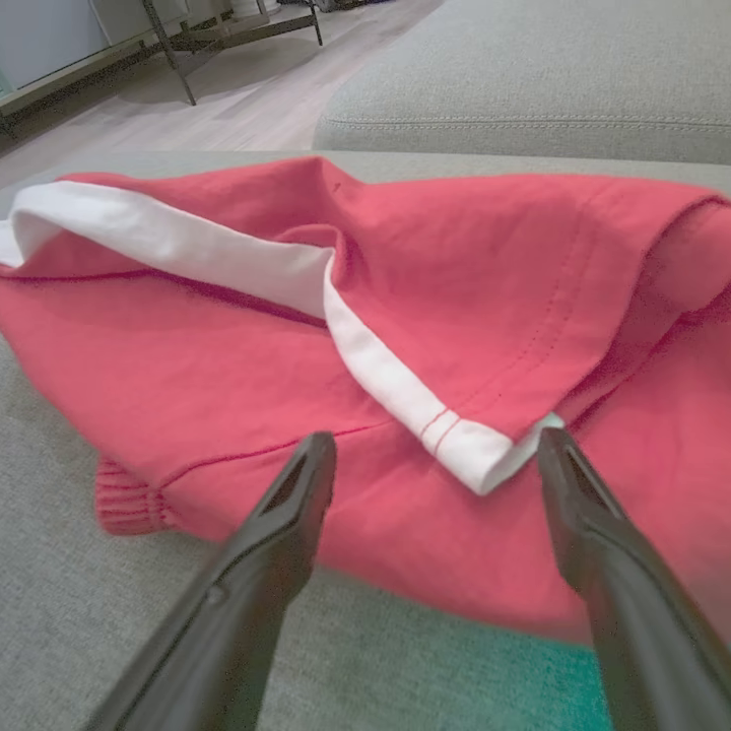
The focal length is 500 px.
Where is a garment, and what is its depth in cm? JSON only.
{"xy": [241, 308], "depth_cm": 16.4}
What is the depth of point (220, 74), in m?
2.073
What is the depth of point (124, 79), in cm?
227.1
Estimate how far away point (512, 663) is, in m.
0.115
